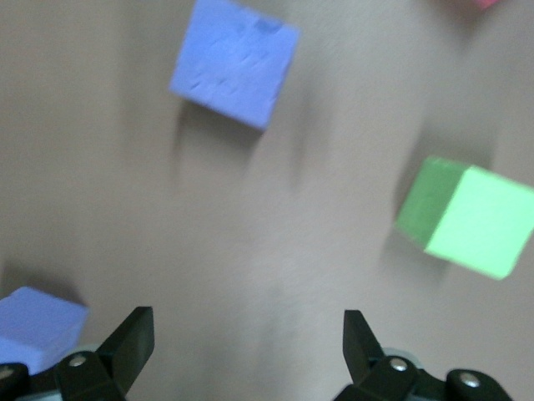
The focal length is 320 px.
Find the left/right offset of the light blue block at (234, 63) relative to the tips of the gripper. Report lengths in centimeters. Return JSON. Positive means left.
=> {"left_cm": 1.0}
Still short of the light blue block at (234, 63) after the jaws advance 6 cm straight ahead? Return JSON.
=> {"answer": false}
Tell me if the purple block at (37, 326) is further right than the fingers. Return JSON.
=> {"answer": false}
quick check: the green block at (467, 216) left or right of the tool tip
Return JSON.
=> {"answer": "right"}
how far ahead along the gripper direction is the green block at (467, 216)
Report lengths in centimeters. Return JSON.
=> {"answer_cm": 4.9}
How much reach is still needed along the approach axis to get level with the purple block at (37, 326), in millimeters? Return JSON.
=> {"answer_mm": 87}
